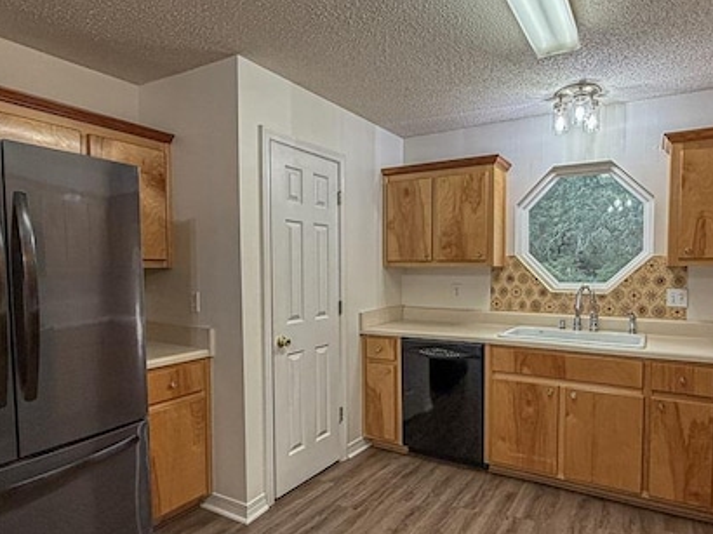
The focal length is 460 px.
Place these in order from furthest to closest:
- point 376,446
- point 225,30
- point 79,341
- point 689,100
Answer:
point 376,446 → point 689,100 → point 225,30 → point 79,341

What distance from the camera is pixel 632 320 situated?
112 inches

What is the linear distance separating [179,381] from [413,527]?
1430 mm

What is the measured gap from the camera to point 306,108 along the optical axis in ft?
9.78

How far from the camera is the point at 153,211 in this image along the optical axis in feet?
8.83

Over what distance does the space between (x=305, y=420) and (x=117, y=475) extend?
1166 mm

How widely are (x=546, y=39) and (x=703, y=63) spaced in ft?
3.28

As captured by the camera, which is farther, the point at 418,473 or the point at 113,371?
the point at 418,473

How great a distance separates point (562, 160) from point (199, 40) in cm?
241

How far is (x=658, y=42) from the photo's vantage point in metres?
2.14

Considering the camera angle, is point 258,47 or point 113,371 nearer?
point 113,371

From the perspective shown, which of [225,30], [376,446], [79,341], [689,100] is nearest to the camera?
[79,341]

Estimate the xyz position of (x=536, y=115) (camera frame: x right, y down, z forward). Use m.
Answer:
(1.33, -1.10, 3.31)

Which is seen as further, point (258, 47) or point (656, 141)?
point (656, 141)

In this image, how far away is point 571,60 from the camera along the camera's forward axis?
237 cm

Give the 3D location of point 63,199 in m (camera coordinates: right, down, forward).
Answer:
(-1.04, -0.24, 1.84)

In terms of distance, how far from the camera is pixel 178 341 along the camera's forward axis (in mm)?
2808

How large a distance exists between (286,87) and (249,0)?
0.82 meters

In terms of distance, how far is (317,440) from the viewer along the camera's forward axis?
3013 millimetres

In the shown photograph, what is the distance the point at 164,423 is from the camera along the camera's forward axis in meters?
2.42

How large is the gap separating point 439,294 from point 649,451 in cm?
189

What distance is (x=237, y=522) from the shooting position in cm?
250

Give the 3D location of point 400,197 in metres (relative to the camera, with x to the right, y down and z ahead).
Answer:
(0.37, -0.53, 3.64)
